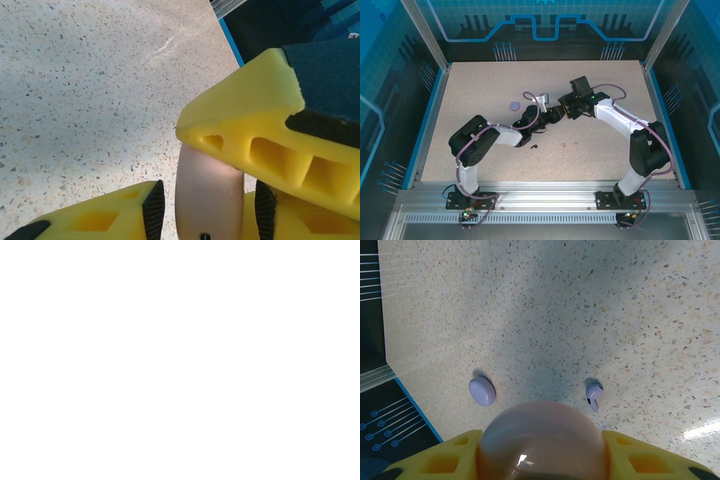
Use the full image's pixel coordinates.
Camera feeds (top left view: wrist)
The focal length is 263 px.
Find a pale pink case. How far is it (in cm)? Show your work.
Position in the image: (206, 197)
Edges: (175, 201), (243, 205)
Size in pixels = sqrt((243 - 175)**2 + (205 - 201)**2) = 68 px
Real size ~ 2.0 cm
Distance from the camera = focal length * real size / size in pixels = 263 * 2.0 / 68 = 7.7 cm
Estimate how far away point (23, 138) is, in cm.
17.2
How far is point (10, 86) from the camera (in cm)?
18.0
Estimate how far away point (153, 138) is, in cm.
27.1
